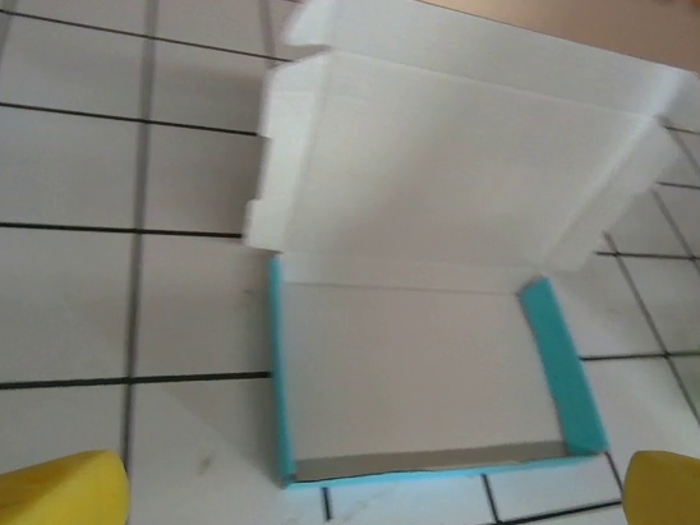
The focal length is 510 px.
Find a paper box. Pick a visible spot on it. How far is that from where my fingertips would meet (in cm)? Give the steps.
Where the fingertips would meet: at (374, 475), depth: about 9.4 cm
Paper box: at (455, 155), depth: about 27.3 cm
Forward = object depth - fingertip depth = 27.3 - 9.4 = 17.9 cm
Right of the fingertips: about 4.7 cm
Down from the fingertips: about -10.8 cm
Straight-line distance = sqrt(forward^2 + right^2 + down^2) = sqrt(17.9^2 + 4.7^2 + (-10.8)^2) = 21.4 cm
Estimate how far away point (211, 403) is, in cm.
27.7
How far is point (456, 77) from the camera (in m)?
0.236
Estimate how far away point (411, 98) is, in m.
0.242
